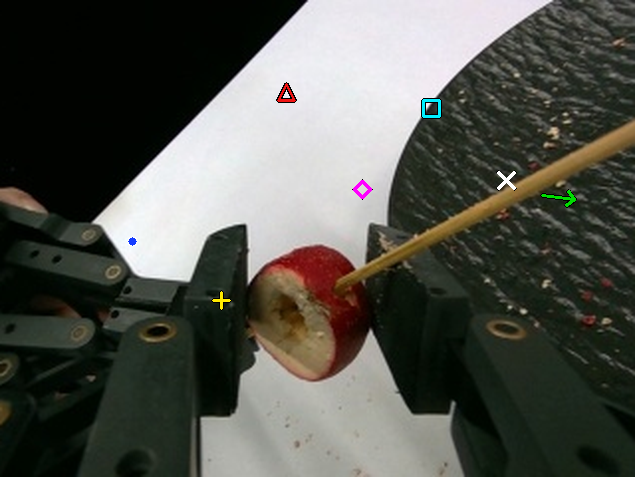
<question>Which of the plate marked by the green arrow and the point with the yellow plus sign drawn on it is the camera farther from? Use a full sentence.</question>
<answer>When the plate marked by the green arrow and the point with the yellow plus sign drawn on it are compared by camera distance, the farther is the plate marked by the green arrow.</answer>
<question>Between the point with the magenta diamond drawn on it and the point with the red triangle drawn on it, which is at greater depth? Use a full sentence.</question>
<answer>Between the point with the magenta diamond drawn on it and the point with the red triangle drawn on it, the more distant from the lens is the point with the red triangle drawn on it.</answer>
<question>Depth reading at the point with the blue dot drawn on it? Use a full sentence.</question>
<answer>The camera sees the point with the blue dot drawn on it at a depth of 38.3 cm.</answer>
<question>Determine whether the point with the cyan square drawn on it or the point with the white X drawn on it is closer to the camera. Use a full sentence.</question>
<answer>Between the point with the cyan square drawn on it and the point with the white X drawn on it, the one that comes first in depth is the point with the white X drawn on it.</answer>
